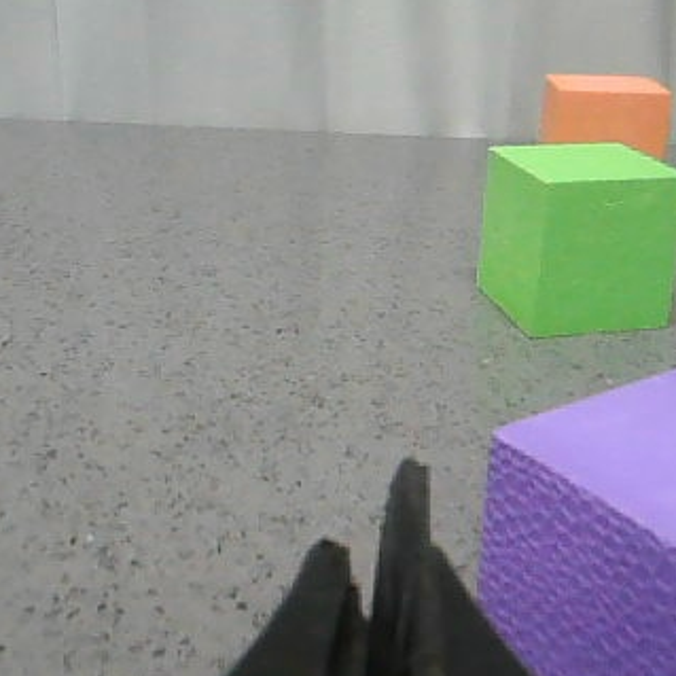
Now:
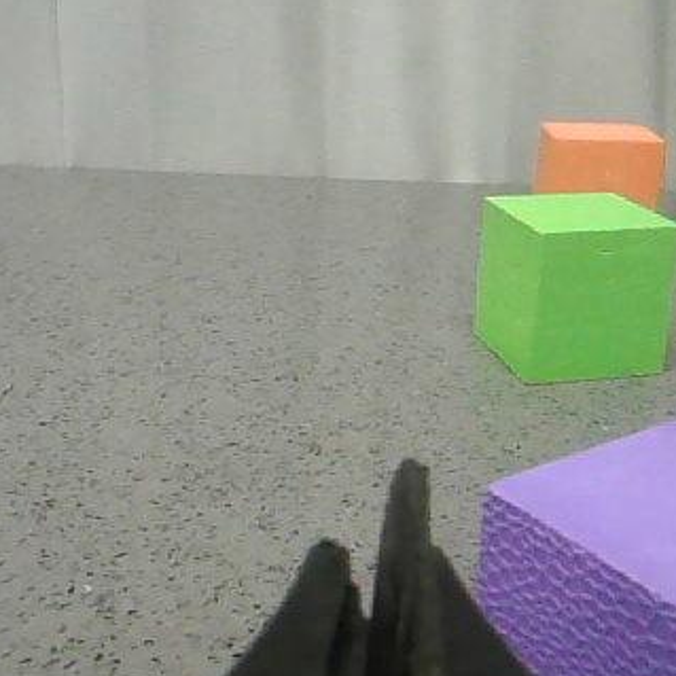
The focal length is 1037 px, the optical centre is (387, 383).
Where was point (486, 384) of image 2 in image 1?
[489, 338]
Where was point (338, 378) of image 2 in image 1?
[340, 331]
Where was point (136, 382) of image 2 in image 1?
[136, 335]
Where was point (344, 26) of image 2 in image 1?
out of view
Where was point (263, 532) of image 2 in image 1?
[266, 484]
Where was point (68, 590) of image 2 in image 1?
[71, 540]
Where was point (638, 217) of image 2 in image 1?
[646, 167]
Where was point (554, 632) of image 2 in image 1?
[560, 579]
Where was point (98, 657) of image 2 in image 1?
[101, 607]
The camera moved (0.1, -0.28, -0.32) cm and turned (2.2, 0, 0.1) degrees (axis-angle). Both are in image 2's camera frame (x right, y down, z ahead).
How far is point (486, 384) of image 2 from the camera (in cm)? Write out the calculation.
Match in image 1: (489, 338)
Lens distortion: small
With the camera's turn undone = (489, 338) rotated by (-2.2, 0, -0.1) degrees = (489, 378)
Parallax in y = 378 − 384 = -6 px, too small to triangulate
Estimated depth ≈ 40.8 cm
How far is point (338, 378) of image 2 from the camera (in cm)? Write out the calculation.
Match in image 1: (340, 331)
Lens distortion: small
With the camera's turn undone = (340, 331) rotated by (-2.2, 0, -0.1) degrees = (340, 371)
Parallax in y = 371 − 378 = -7 px, too small to triangulate
Estimated depth ≈ 40.9 cm
